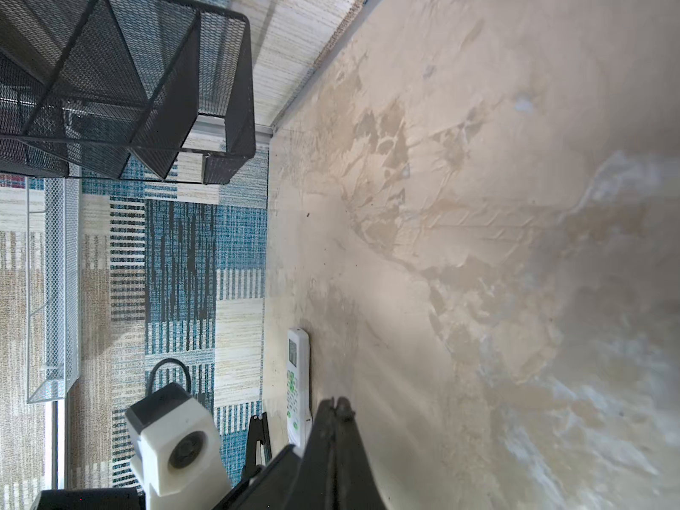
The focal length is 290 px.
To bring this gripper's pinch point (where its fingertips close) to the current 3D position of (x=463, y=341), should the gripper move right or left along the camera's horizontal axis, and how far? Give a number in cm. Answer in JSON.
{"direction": "right", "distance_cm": 6.5}

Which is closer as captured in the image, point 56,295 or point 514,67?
point 514,67

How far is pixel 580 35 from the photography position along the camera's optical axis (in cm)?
10.1

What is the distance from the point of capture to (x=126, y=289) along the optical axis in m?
0.599

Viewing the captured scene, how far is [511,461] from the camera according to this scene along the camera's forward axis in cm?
12.4

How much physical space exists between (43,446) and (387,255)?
0.807 meters

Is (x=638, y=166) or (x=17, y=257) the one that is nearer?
(x=638, y=166)

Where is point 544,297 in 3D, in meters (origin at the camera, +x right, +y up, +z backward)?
(0.078, -0.015, -0.112)

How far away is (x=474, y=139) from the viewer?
141mm

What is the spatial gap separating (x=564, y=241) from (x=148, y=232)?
703mm

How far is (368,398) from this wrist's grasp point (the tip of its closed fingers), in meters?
0.149

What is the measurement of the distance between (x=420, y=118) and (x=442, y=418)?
16.2 centimetres

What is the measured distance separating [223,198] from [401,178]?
56.8 cm

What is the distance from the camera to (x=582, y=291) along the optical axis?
0.331ft

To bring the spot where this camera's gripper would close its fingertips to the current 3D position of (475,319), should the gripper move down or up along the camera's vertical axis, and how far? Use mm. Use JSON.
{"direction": "up", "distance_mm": 21}

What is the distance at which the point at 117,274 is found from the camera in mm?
590

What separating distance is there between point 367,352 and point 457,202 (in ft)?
0.441

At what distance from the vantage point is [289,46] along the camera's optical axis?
0.349m

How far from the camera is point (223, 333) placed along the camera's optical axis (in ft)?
2.270

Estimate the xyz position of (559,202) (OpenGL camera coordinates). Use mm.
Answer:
(81, 18, -107)

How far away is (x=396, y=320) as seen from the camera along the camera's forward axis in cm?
19.7

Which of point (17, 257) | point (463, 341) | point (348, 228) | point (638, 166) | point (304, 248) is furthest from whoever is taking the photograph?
point (17, 257)

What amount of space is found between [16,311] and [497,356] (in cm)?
79.1

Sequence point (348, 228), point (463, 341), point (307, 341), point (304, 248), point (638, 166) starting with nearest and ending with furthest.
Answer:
1. point (638, 166)
2. point (463, 341)
3. point (348, 228)
4. point (307, 341)
5. point (304, 248)

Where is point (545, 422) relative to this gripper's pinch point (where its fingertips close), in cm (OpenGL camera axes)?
(8.1, -1.0, -1.7)

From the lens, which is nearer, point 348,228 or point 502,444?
point 502,444

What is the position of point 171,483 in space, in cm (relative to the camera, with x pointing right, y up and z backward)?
(-9.0, -11.4, -15.1)
